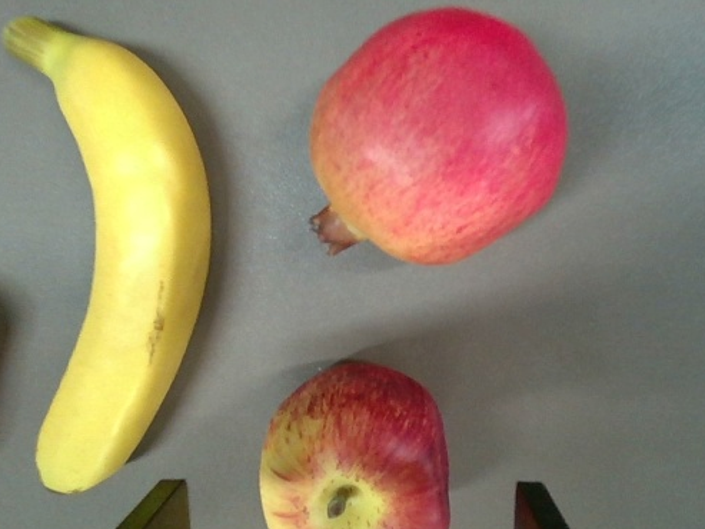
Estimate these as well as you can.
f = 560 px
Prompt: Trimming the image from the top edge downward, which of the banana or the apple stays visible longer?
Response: the apple

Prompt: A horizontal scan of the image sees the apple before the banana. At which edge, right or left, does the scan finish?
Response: left

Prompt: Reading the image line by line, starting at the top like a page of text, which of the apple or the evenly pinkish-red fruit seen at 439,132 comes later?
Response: the apple

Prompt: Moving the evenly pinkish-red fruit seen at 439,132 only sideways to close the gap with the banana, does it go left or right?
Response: left

